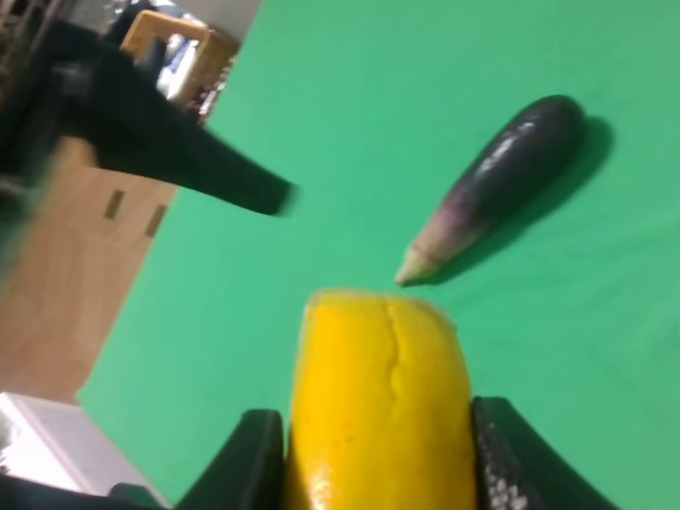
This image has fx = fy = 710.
What is the distance between the camera and the banana seen at (384, 416)?
Options: 10.3 cm | 6.3 cm
10.3 cm
Could you estimate how much farther the surface at (115, 432) is from the camera than the surface at (436, 216)?
Options: 29.4 cm | 13.9 cm | 131.2 cm | 62.1 cm
29.4 cm
how much behind the surface at (615, 449) is the surface at (89, 307)
Options: 247.5 cm | 444.0 cm | 796.8 cm | 137.9 cm
247.5 cm
